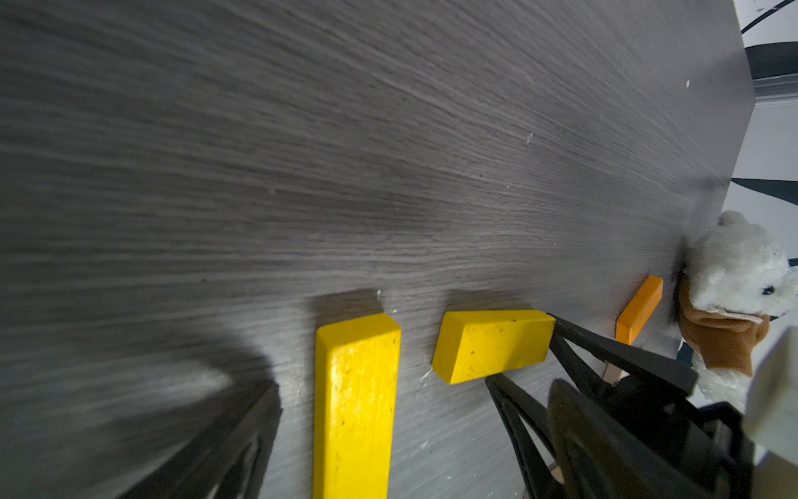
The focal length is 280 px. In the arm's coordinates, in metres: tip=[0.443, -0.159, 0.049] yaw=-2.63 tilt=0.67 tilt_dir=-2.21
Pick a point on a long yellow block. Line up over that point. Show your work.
Long yellow block: at (353, 401)
Spot straight below the gripper: (384, 374)
Gap right in the image ≈ -0.013 m
Gap up in the image ≈ -0.004 m
Image right, in the arm's axes = (cos(yaw), sin(yaw)) = (cos(-2.63), sin(-2.63)) = (-0.872, -0.490)
Image up, in the arm's axes = (-sin(yaw), cos(yaw)) = (0.490, -0.872)
Move = gap right * image right + gap up * image up = -0.013 * (-0.872, -0.490) + (-0.004) * (0.490, -0.872) = (0.009, 0.010) m
New position = tip + move = (0.443, -0.159) + (0.009, 0.010) = (0.452, -0.149) m
Distance to move = sqrt(0.009^2 + 0.010^2) = 0.013 m
Lined up before the move (within 0.02 m)? 0.013 < 0.02, so yes
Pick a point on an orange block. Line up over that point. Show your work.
Orange block: at (638, 309)
Spot straight below the gripper: (384, 374)
Gap right in the image ≈ 0.325 m
Gap up in the image ≈ -0.068 m, ignoring height (the point only appears above the landing spot because of the viewpoint)
Image right, in the arm's axes = (cos(yaw), sin(yaw)) = (cos(-2.63), sin(-2.63)) = (-0.872, -0.490)
Image up, in the arm's axes = (-sin(yaw), cos(yaw)) = (0.490, -0.872)
Move = gap right * image right + gap up * image up = 0.325 * (-0.872, -0.490) + (-0.068) * (0.490, -0.872) = (-0.317, -0.100) m
New position = tip + move = (0.443, -0.159) + (-0.317, -0.100) = (0.126, -0.259) m
Distance to move = sqrt((-0.317)^2 + (-0.100)^2) = 0.332 m
Lined up before the move (within 0.02 m)? 0.332 >= 0.02, so no
